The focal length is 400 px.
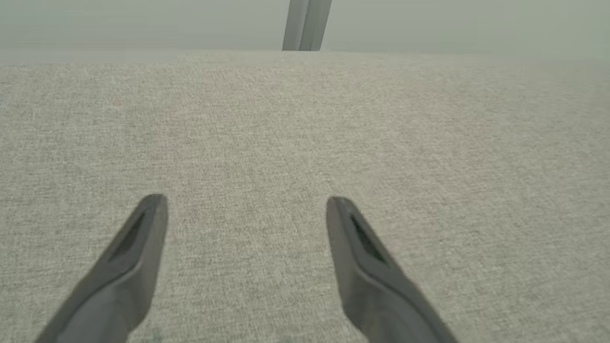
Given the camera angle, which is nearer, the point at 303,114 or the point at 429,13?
the point at 303,114

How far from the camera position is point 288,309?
148mm

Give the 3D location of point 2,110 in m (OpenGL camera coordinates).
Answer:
(-0.175, 0.037, -0.204)

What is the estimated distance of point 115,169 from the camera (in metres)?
0.184

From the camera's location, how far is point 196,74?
11.31 inches

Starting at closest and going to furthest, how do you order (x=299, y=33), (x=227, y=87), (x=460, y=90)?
(x=227, y=87), (x=460, y=90), (x=299, y=33)

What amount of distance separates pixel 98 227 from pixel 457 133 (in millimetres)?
224

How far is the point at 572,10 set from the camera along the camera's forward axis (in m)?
0.843

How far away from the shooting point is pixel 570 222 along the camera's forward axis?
0.743 feet

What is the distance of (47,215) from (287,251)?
10.4 centimetres

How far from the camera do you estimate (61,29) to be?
0.531 meters

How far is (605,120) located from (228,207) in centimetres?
31.9

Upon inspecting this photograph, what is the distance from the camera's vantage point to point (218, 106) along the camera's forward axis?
248 millimetres

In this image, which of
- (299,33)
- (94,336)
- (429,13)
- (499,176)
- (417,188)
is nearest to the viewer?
(94,336)

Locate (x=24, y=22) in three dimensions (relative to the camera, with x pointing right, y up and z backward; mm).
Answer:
(-393, 215, -507)

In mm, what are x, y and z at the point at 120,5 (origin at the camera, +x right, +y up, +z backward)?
(-263, 242, -545)

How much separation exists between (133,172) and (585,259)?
0.218 meters

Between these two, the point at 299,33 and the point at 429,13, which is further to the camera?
the point at 429,13

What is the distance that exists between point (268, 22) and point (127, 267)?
2.063ft

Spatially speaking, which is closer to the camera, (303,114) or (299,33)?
(303,114)

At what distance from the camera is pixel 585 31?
887 mm

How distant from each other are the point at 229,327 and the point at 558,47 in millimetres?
968

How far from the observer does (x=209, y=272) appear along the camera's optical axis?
151mm
